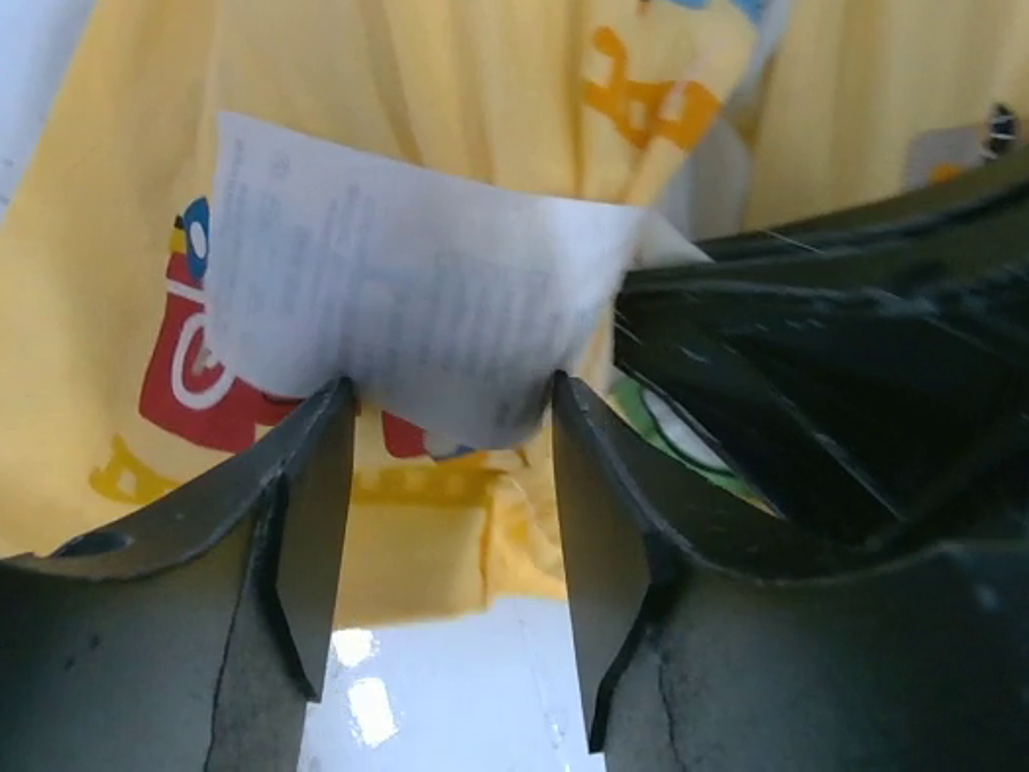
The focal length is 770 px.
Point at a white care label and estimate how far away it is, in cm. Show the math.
Position in the image: (429, 285)
Edge pixels: (210, 247), (589, 336)
Apparent span = sqrt((589 - 210)**2 + (336 - 247)**2) = 389 px
True span ~ 7.4 cm
Depth = focal length * true span / apparent span = 770 * 7.4 / 389 = 14.6 cm
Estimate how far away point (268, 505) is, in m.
0.092
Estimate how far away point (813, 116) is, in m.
0.180
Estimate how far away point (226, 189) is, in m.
0.143
